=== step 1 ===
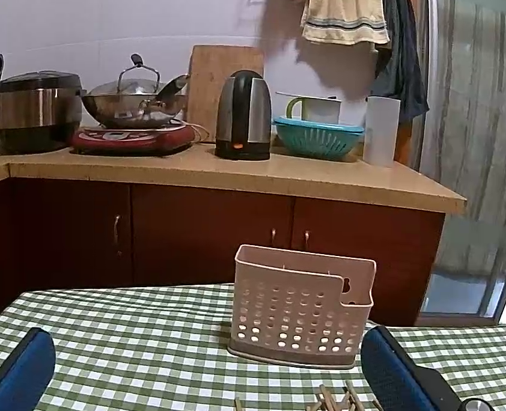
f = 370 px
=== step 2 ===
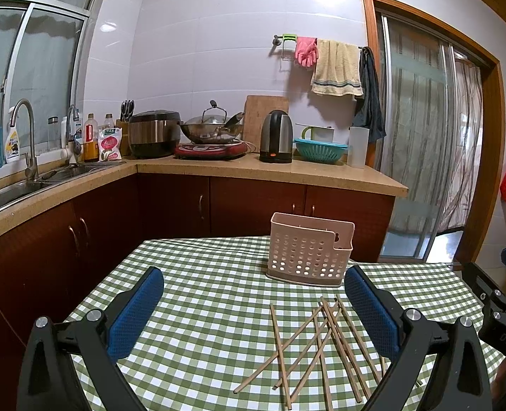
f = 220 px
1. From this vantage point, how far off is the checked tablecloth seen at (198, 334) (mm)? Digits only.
327
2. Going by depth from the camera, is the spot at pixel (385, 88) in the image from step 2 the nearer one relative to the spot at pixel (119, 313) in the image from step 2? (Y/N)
N
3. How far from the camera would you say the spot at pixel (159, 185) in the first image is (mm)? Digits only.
802
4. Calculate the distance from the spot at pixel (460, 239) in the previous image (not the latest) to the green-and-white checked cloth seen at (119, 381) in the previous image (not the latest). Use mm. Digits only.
1728
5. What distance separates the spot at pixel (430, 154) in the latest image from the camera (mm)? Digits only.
1307
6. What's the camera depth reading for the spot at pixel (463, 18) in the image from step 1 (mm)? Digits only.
1390
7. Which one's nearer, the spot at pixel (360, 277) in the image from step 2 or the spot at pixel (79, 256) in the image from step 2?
spot at pixel (360, 277) in the image from step 2
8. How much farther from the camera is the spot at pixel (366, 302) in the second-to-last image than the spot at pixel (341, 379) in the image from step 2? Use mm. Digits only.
245
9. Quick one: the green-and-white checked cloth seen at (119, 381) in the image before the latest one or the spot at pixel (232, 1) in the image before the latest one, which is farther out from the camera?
spot at pixel (232, 1) in the image before the latest one
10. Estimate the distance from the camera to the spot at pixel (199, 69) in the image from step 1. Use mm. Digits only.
1237
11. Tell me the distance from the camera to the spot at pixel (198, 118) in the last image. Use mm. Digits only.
924
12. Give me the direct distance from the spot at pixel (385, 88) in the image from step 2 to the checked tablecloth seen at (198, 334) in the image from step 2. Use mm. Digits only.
1615
